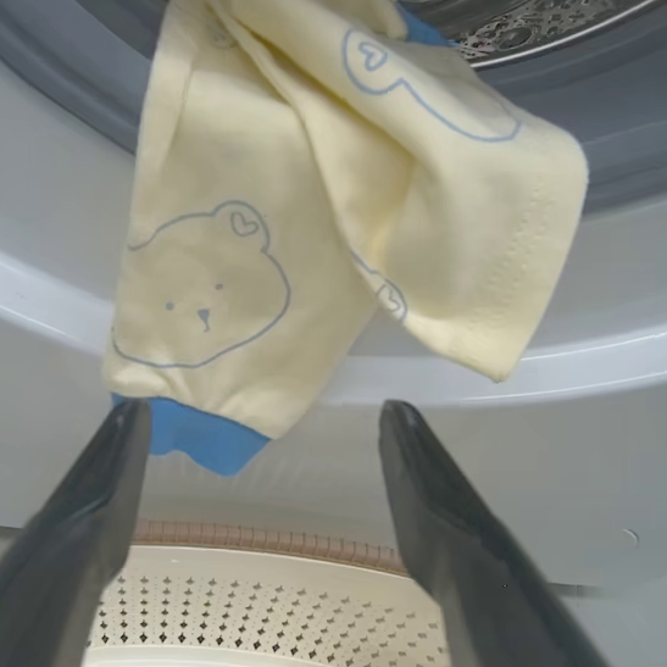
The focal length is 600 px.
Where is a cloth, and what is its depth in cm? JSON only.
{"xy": [359, 189], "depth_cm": 15.5}
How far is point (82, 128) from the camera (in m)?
0.161
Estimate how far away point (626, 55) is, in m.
0.197
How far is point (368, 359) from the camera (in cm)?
23.7
